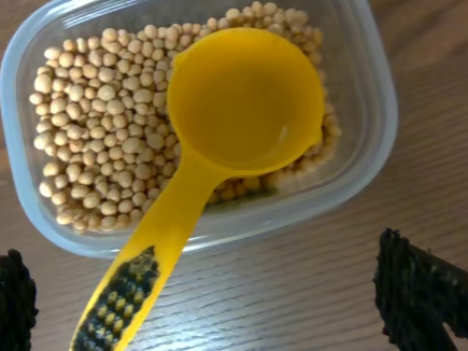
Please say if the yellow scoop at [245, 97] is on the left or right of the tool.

Right, no doubt.

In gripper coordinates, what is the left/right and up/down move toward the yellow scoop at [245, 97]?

It's 2.3 cm to the right and 3.0 cm up in the gripper's frame.

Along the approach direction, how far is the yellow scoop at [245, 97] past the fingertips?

8.2 cm.

